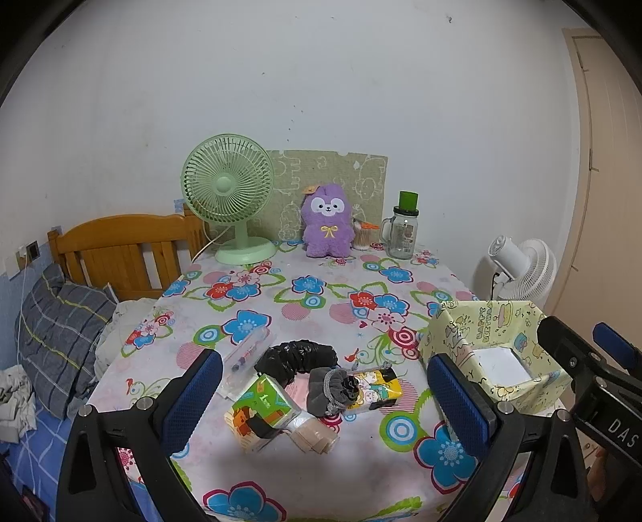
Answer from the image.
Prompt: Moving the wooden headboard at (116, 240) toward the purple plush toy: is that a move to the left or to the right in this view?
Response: Right

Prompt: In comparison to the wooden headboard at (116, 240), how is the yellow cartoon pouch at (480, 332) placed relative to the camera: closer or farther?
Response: Closer

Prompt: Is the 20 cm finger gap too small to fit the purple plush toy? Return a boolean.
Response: False

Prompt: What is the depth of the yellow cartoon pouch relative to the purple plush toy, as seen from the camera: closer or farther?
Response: Closer

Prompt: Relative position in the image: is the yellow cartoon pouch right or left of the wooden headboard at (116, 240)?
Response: Right

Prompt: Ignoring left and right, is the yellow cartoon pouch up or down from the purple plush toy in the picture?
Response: Down

